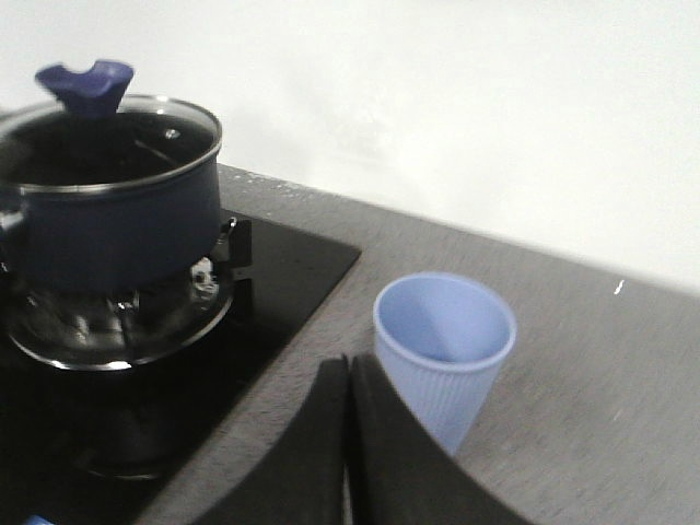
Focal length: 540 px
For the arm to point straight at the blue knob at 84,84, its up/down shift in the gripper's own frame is 4.8 cm up.
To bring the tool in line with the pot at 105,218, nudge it left.
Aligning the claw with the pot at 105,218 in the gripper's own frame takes 15.0 cm left and 2.6 cm down.
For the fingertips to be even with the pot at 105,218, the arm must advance 21.4 cm.
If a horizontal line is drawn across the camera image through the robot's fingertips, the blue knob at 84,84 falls above it.
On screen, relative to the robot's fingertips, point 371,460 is lower.
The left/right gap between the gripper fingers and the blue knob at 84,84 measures 17.3 cm left.
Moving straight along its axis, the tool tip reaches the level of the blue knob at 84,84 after 26.3 cm.
